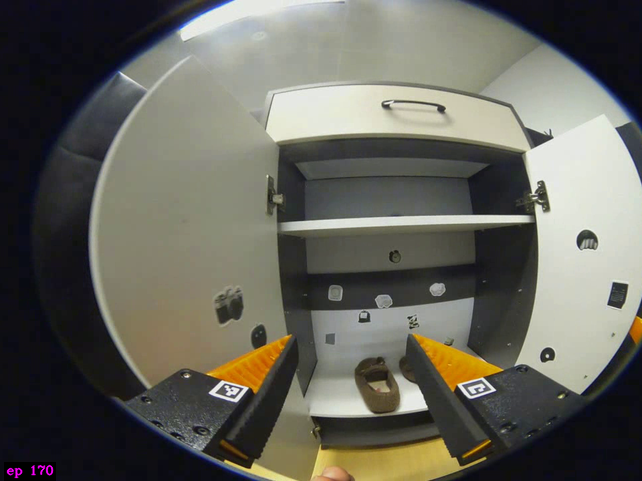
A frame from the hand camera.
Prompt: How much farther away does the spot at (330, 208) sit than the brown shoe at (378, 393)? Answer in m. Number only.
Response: 0.243

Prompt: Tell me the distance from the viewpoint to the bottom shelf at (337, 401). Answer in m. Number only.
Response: 0.372

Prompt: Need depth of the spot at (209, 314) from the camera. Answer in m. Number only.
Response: 0.152

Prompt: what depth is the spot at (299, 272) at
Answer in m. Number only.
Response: 0.510

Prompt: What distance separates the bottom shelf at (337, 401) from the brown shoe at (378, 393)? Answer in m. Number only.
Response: 0.121

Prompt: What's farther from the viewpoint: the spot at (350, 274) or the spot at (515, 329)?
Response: spot at (350, 274)

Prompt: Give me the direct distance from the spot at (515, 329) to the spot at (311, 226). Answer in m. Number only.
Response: 0.511

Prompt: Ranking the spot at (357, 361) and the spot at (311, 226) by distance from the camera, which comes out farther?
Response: spot at (357, 361)

